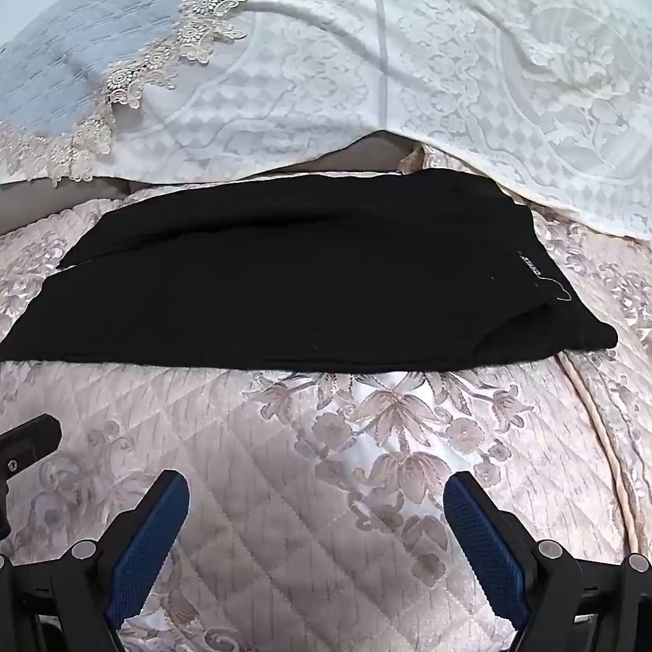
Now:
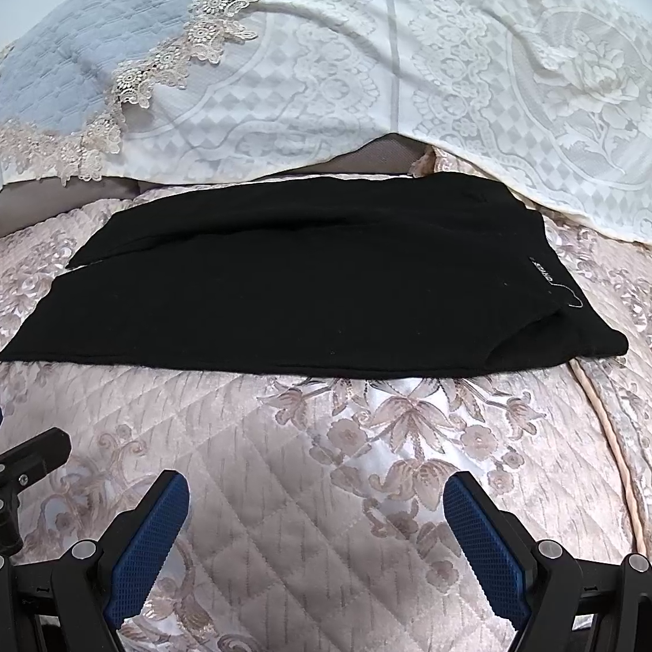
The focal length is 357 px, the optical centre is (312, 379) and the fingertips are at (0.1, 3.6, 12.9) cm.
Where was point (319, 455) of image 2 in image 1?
[304, 449]
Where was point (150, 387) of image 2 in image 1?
[137, 383]
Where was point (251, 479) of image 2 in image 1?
[236, 473]
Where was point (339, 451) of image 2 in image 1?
[323, 445]
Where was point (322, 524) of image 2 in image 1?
[306, 518]
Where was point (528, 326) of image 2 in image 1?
[514, 319]
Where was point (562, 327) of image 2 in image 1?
[549, 320]
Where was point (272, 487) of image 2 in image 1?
[256, 481]
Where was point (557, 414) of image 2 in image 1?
[544, 407]
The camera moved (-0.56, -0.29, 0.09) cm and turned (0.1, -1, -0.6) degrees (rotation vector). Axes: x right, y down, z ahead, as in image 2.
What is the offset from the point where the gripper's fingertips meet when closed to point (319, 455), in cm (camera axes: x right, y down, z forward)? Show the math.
Same point in image 1: (304, 449)
Lens distortion: small
Corrected for the turn = (304, 449) rotated by (-0.1, 1, 0.6) degrees = (309, 450)
Parallax in x = 309 - 319 = -10 px
Pixels from centre = 309 - 312 = -3 px
Depth = (focal length × move right - pixels from centre × move ahead) / parallax = (357 × (-0.56) - (-3) × 0.09) / (-10) = (-199.92 - (-0.27)) / (-10) = -199.65 / (-10) = 20.0 cm
Right of the camera = (x - centre x) × depth / focal length = (319 - 312) × 20.0 / 357 = 0.4 cm
Down from the camera = (y - centre y) × depth / focal length = (455 - 379) × 20.0 / 357 = 4.3 cm
From the fingertips = (right, down, depth) - fingertips = (0.4, 4.3, 20.0) - (0.1, 3.6, 12.9) = (0.3, 0.7, 7.1) cm
Would closing now pinch that exact spot? no
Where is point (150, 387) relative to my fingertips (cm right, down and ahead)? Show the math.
Same point in image 1: (137, 383)
Lens distortion: too large to triangulate
Depth ≈ 23.1 cm
Right of the camera ≈ -11.4 cm
Down from the camera ≈ 0.5 cm
From the fingertips = (right, down, depth) - fingertips = (-11.4, 0.5, 23.1) - (0.1, 3.6, 12.9) = (-11.5, -3.1, 10.2) cm
Would closing now pinch that exact spot? no
